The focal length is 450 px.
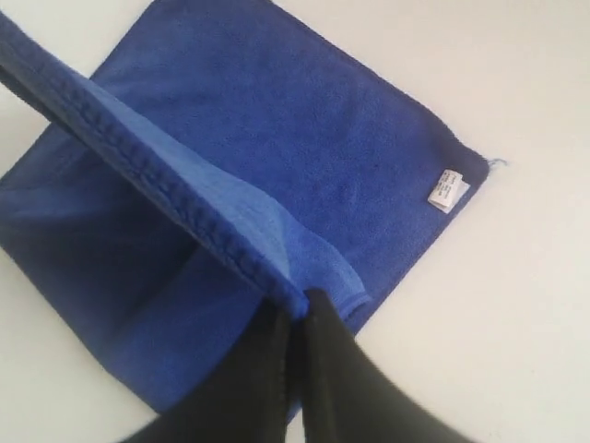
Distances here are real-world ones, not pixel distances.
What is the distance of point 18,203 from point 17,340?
10.3 centimetres

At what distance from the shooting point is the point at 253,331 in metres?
0.092

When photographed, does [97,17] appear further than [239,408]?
Yes

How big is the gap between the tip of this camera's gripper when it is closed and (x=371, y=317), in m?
0.214

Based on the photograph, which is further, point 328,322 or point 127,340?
point 127,340

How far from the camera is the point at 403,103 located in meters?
0.338

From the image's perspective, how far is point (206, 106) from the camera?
34.8 centimetres

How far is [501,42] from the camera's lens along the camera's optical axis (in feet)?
1.120

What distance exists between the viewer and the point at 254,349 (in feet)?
0.280

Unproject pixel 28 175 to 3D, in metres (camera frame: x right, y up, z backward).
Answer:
(-0.211, 0.023, -0.363)

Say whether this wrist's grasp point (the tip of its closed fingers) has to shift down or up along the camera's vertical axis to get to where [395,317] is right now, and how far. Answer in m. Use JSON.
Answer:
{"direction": "down", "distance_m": 0.047}

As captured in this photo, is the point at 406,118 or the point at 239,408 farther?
the point at 406,118

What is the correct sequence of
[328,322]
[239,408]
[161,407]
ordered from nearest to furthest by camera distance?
[239,408] → [328,322] → [161,407]

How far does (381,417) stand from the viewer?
0.213 feet

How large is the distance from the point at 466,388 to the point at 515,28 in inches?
10.28

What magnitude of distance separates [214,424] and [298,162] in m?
0.280

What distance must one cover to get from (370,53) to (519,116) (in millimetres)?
119

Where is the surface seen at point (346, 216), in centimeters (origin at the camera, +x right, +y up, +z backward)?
(3.7, -0.8, -32.4)

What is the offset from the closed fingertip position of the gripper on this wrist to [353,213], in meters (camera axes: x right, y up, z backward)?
(0.043, 0.025, -0.203)

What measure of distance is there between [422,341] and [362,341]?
4.1cm

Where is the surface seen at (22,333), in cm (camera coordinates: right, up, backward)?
(-20.3, -9.7, -34.3)

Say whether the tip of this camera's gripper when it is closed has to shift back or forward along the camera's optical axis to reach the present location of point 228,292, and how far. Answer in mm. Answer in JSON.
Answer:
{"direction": "forward", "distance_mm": 207}

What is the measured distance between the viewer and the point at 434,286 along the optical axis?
0.320 m

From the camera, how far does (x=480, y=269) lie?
0.318 m

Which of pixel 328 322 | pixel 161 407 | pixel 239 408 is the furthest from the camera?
pixel 161 407

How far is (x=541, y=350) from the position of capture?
306mm

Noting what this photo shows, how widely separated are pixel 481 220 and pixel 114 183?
0.894 ft
